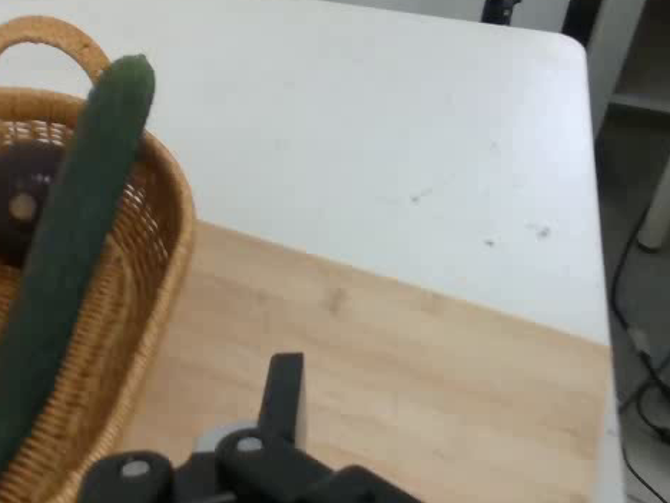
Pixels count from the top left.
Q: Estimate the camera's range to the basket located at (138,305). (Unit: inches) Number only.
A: 22.5
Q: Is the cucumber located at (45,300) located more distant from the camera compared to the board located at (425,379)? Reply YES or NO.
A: NO.
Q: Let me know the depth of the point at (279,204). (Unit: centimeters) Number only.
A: 68.8
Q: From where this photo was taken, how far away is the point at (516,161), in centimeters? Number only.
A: 74.5
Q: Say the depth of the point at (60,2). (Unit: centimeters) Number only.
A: 86.0
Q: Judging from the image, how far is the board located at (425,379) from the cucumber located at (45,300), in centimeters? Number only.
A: 24.1
